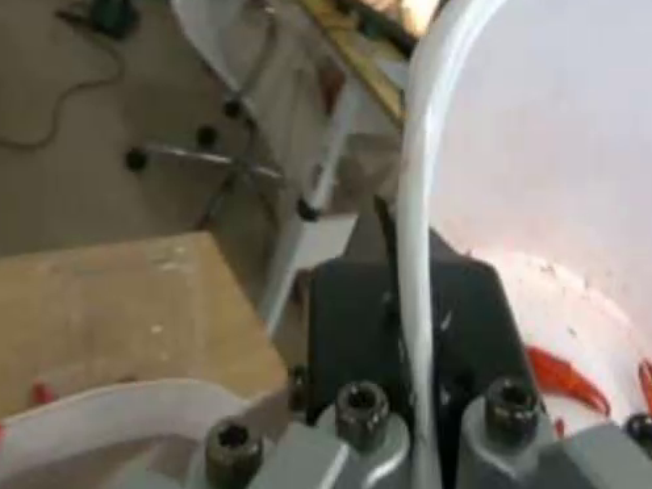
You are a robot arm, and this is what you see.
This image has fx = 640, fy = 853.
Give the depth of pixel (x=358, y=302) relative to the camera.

4.9 inches

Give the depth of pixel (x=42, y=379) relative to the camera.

22.0 inches

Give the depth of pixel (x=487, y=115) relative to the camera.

8.2 inches

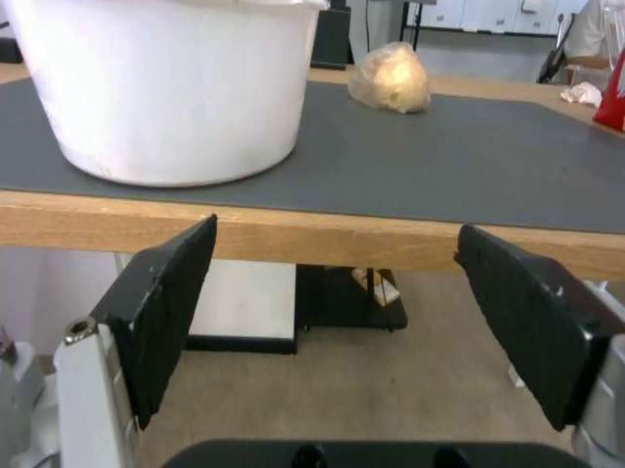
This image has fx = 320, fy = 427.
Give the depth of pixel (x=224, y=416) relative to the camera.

38.5 inches

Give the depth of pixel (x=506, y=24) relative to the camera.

102.6 inches

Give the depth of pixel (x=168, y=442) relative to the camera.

35.8 inches

